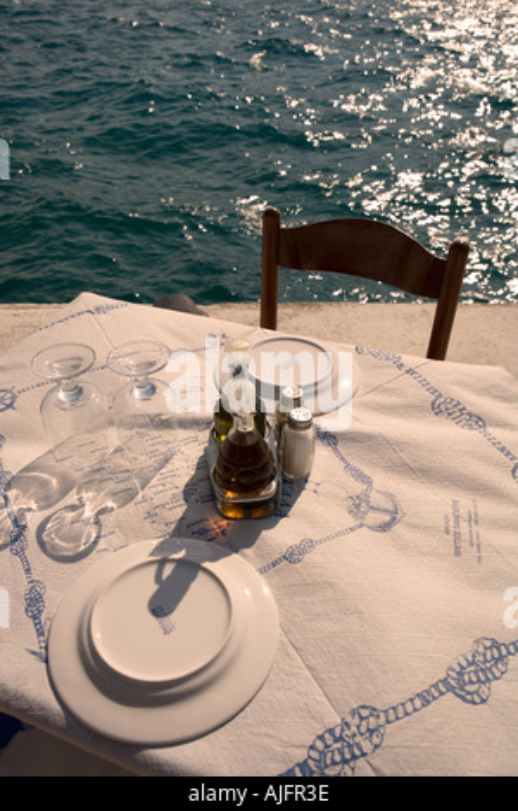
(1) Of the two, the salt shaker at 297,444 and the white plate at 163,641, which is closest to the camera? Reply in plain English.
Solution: The white plate is closer to the camera.
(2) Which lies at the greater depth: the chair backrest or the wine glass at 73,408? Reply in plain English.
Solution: Farther: the chair backrest
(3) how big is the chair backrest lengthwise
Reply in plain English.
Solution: I make the chair backrest about 34.0 cm.
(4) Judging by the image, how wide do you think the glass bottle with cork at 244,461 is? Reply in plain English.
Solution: Approximately 6.8 cm.
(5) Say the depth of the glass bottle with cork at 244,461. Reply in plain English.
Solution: Its depth is about 94.3 cm.
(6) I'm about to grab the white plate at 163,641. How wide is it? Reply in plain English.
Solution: Probably around 23.2 cm.
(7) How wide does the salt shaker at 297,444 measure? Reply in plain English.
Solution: About 3.7 cm.
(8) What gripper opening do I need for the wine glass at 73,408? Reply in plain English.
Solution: Somewhere near 8.0 cm.
